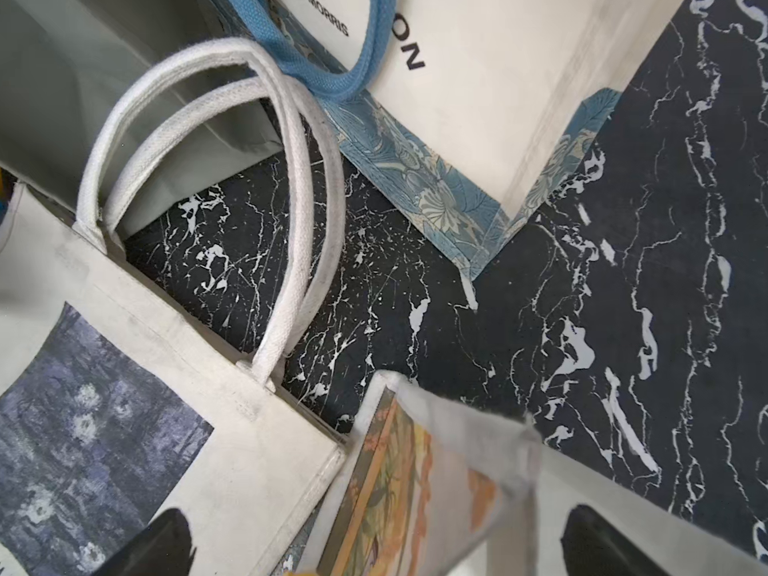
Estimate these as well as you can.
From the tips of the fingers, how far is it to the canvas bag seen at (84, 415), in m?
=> 0.323 metres
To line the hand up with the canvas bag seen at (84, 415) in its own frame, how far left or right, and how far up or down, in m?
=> left: 0.241 metres, down: 0.124 metres
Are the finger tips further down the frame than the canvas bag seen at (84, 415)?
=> yes
